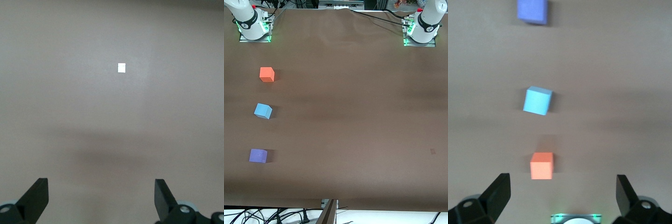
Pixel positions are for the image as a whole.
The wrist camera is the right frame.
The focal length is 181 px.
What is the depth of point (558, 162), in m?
0.62
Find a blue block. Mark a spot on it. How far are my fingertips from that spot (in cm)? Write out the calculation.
Where the fingertips would meet: pixel (565, 178), depth ≈ 16.4 cm
Blue block: pixel (537, 101), depth ≈ 49.1 cm
Ahead = object depth − fingertip depth = 49.1 − 16.4 = 32.7 cm
Right of the fingertips ≈ -9.6 cm
Down from the fingertips ≈ -9.2 cm
Distance = √(ahead² + right² + down²) = √(32.7² + (-9.6)² + (-9.2)²) = 35.3 cm
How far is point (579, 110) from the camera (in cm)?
56.4
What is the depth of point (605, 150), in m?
0.61
